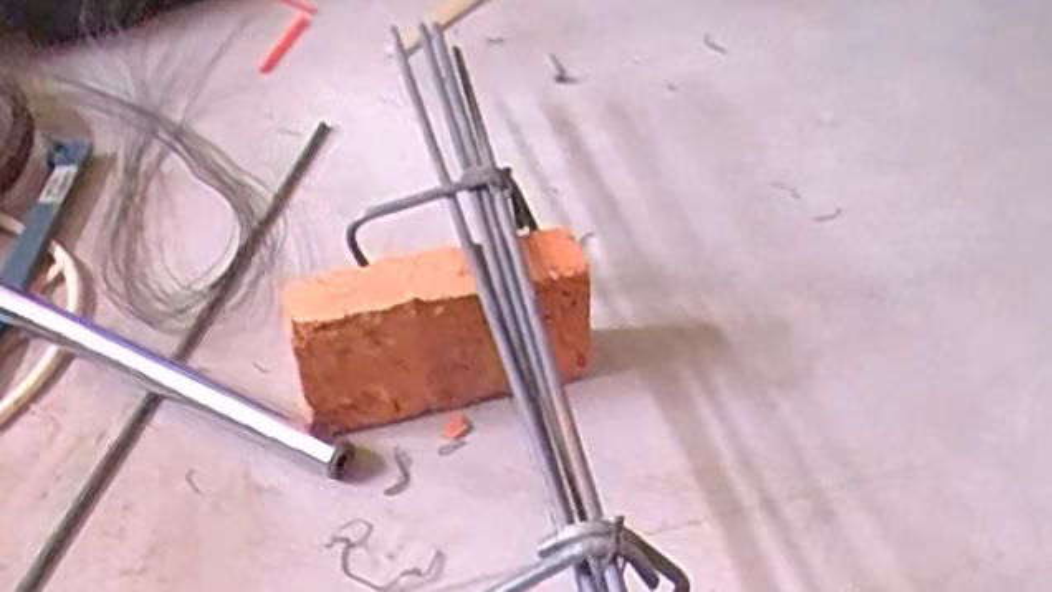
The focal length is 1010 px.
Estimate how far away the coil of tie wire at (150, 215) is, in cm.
86.4
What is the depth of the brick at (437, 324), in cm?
67.4
